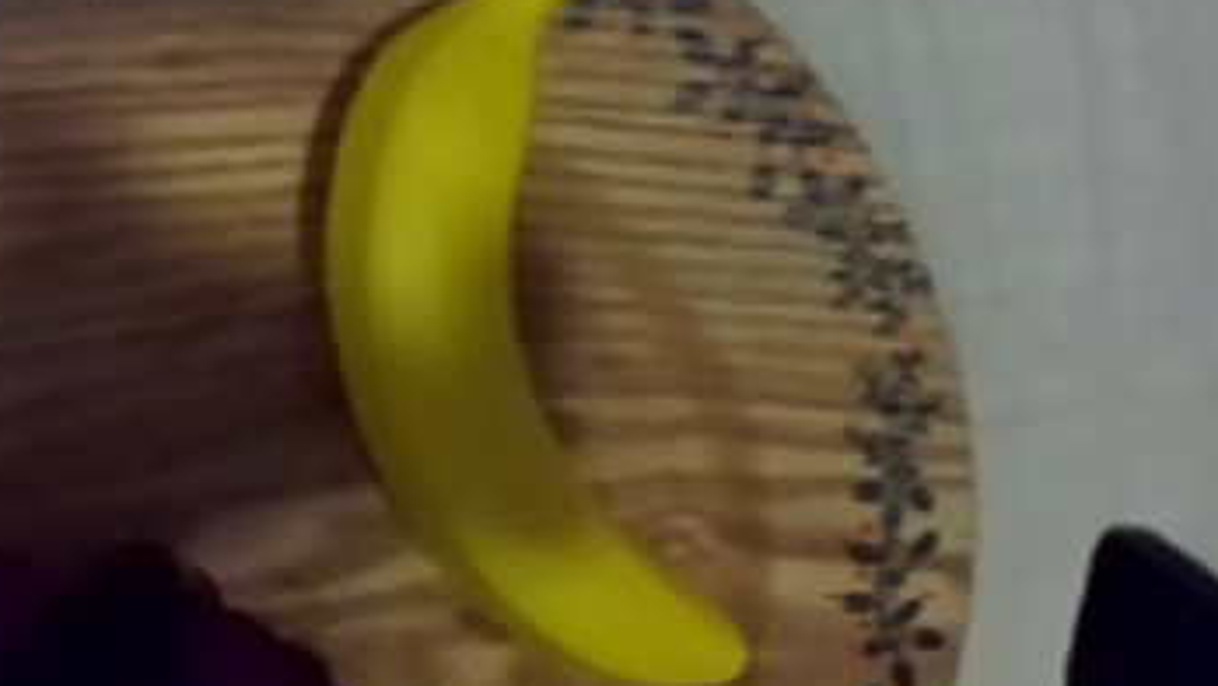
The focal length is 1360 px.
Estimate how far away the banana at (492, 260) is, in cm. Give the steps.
True size ≈ 13.2 cm
Edge pixels: (441, 6), (574, 661)
Size in pixels = √((574 - 441)² + (661 - 6)²) = 668 px
Distance = focal length × true size / size in pixels = 1360 × 13.2 / 668 = 26.9 cm
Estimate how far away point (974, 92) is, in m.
0.317
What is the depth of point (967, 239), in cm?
31.9
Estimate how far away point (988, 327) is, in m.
0.323
